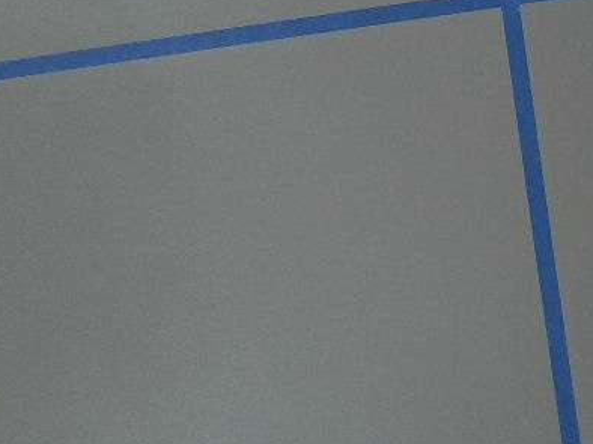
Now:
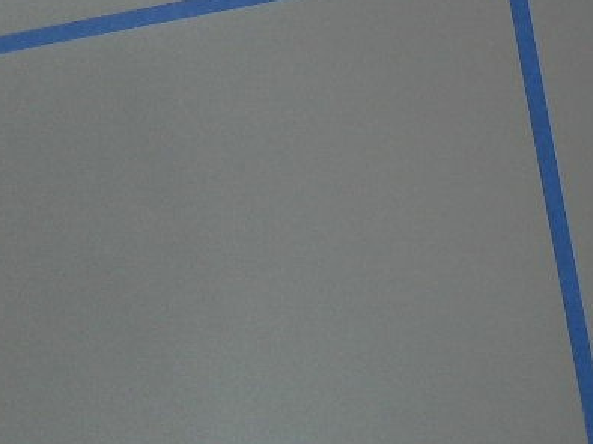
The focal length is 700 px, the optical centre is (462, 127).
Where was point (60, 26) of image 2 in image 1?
[59, 55]
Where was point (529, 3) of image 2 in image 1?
[526, 53]
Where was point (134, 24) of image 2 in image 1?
[133, 57]
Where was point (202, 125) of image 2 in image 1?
[197, 160]
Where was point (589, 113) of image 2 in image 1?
[581, 164]
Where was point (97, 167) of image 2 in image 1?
[90, 198]
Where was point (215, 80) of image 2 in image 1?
[212, 116]
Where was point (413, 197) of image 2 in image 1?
[404, 241]
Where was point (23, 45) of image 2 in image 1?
[20, 73]
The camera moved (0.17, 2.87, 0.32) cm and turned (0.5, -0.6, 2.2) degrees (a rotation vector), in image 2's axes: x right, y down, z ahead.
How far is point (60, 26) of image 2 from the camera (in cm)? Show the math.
Match in image 1: (59, 55)
Lens distortion: small
Corrected for the turn = (59, 55) rotated by (-0.5, 0.6, -2.2) degrees = (67, 77)
Disparity in y = 77 − 26 = 51 px
Pixels from centre = 77 − 127 = -50 px
Depth = (focal length × move down − pixels from centre × move ahead) ÷ disparity = (700 × 2.87 − (-50) × 0.32) ÷ 51 = (2009 − (-16)) ÷ 51 = 2025 ÷ 51 = 39.7 cm
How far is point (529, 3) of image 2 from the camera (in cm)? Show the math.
Match in image 1: (526, 53)
Lens distortion: small
Corrected for the turn = (526, 53) rotated by (-0.5, 0.6, -2.2) degrees = (531, 57)
Disparity in y = 57 − 3 = 54 px
Pixels from centre = 57 − 127 = -70 px
Depth = (focal length × move down − pixels from centre × move ahead) ÷ disparity = (700 × 2.87 − (-70) × 0.32) ÷ 54 = (2009 − (-22.4)) ÷ 54 = 2031.4 ÷ 54 = 37.6 cm
